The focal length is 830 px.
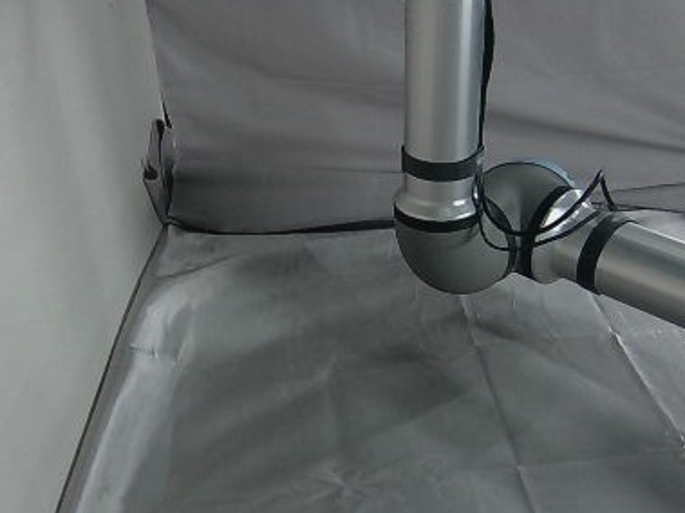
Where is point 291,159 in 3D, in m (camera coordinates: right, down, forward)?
(-0.082, -0.157, 1.351)

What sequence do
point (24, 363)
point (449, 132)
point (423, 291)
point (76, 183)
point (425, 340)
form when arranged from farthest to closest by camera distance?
point (423, 291) → point (425, 340) → point (76, 183) → point (449, 132) → point (24, 363)

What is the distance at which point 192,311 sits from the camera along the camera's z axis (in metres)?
1.106

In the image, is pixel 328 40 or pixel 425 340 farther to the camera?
pixel 328 40

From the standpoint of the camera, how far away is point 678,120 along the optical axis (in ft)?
4.323

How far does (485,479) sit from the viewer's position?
2.862 ft

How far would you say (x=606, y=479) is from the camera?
86.8cm

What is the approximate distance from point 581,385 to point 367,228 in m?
0.483

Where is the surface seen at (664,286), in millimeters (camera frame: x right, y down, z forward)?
(329, 31, 869)

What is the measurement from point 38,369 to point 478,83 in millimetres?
497

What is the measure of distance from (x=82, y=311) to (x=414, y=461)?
393mm

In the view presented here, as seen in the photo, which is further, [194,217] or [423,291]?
[194,217]

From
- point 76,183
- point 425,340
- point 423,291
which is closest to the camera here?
point 76,183

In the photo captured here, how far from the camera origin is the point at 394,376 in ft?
3.348

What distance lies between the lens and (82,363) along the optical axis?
0.885m

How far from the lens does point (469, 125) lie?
0.828 metres

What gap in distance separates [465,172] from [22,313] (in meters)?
0.448

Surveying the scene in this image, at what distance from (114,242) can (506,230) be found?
0.473 meters

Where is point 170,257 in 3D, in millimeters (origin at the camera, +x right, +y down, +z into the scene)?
(-252, 1, 1211)

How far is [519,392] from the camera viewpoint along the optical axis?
987mm

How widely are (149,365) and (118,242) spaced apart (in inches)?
6.40

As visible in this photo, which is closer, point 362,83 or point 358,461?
point 358,461

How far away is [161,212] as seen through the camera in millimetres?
1266
